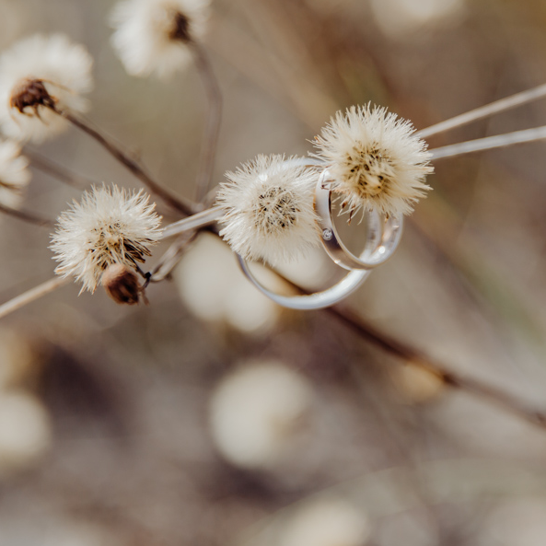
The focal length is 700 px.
- camera depth of the silver wedding ring located at <308, 298> (millimeters): 111
- Euclidean the curved stem located at <126, 161>–the silver wedding ring located at <308, 298> (millimeters): 39
